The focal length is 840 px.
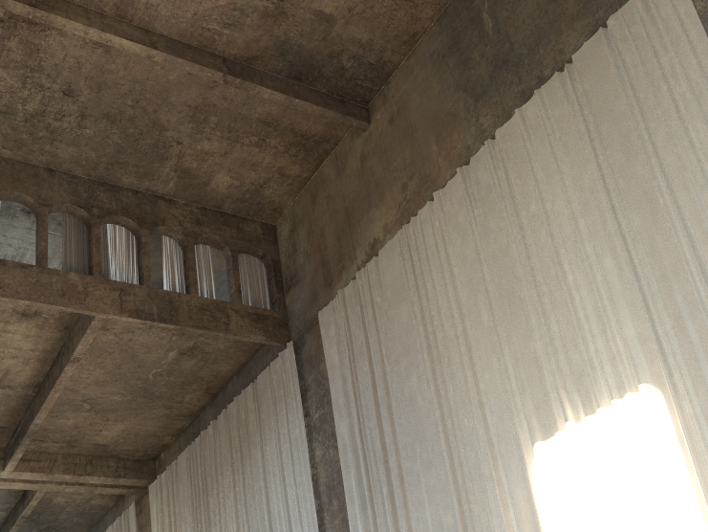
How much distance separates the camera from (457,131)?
12.6 m

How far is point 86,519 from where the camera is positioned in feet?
78.2

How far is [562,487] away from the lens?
924 centimetres

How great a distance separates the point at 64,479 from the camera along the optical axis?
64.7 feet

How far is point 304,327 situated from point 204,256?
246 cm

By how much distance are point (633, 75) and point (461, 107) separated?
3280 millimetres

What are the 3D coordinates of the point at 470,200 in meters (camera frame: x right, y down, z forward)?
(1.59, -0.87, 11.77)

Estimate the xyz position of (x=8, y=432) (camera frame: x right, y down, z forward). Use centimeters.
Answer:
(-771, 368, 1841)

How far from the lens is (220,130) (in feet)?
49.1

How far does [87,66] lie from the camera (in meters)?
13.5

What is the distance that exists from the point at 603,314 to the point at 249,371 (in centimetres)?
937

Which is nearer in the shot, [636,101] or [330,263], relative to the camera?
[636,101]

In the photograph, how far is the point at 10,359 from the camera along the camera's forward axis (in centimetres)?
1585

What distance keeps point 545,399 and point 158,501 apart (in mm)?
12889

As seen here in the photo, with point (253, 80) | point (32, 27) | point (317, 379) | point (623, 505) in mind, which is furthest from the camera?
point (317, 379)

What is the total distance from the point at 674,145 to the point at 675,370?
2346 millimetres

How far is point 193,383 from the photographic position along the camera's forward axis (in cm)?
1772

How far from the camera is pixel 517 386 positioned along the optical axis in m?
10.1

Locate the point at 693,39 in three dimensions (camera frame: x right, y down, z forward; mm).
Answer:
(3508, -2296, 9182)

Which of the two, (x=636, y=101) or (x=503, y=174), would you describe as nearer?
(x=636, y=101)

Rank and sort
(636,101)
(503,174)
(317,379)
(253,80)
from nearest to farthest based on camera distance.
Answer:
(636,101) < (503,174) < (253,80) < (317,379)

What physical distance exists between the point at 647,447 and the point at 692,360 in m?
0.99

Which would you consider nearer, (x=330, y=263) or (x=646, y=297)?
(x=646, y=297)
